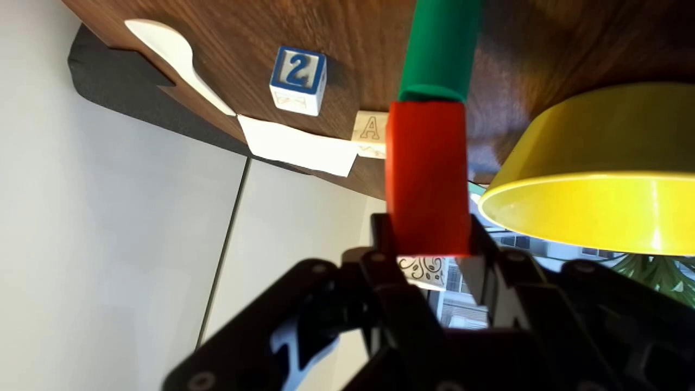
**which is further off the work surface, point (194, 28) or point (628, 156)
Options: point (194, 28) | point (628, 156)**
point (628, 156)

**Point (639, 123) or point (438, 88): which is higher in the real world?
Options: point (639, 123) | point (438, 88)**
point (438, 88)

